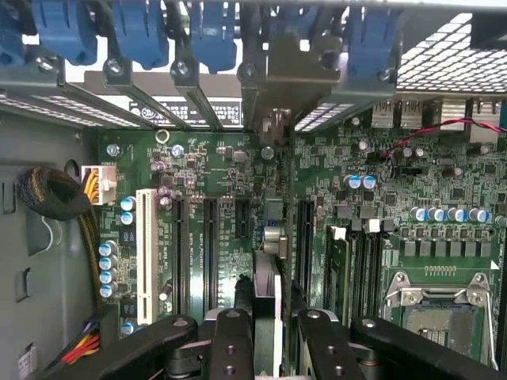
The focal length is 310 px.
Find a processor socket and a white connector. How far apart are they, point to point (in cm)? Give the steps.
Processor socket: pixel (440, 316), depth ≈ 21.2 cm
White connector: pixel (143, 257), depth ≈ 19.6 cm
Difference across the image ≈ 20.3 cm
Depth difference = 21.2 - 19.6 = 1.6 cm
Distance = √(difference across the image² + depth difference²) = √(20.3² + 1.6²) = 20.4 cm
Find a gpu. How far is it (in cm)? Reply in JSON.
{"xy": [267, 273], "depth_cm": 13.6}
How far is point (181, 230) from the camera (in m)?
0.204
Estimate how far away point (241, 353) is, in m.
0.083
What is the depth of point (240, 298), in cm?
12.9
